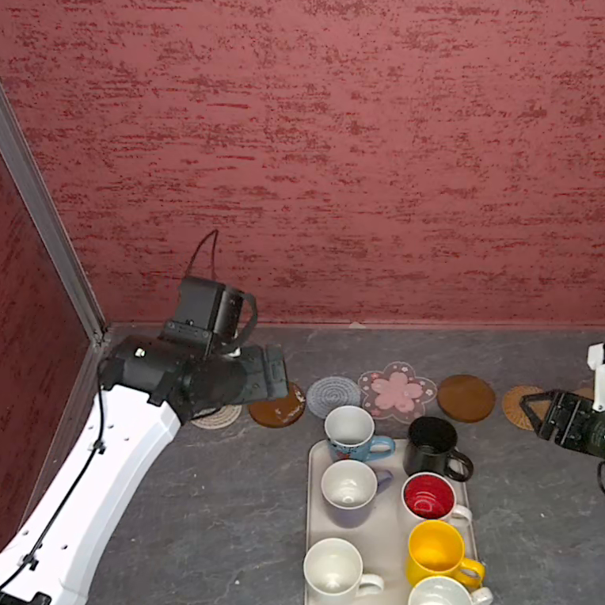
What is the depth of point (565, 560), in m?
0.918
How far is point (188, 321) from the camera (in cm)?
56.9
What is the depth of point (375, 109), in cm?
89.2
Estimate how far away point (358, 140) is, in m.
0.937
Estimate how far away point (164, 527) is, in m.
0.958
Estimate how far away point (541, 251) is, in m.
1.113
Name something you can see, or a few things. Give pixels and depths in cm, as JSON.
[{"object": "grey round coaster", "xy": [325, 393], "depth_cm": 111.6}, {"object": "brown wooden coaster", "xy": [466, 398], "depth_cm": 111.5}, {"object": "beige serving tray", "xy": [394, 585], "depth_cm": 88.2}, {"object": "black mug", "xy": [431, 447], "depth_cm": 99.7}, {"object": "yellow mug", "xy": [435, 549], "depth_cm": 89.7}, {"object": "red interior mug", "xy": [428, 496], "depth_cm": 94.9}]
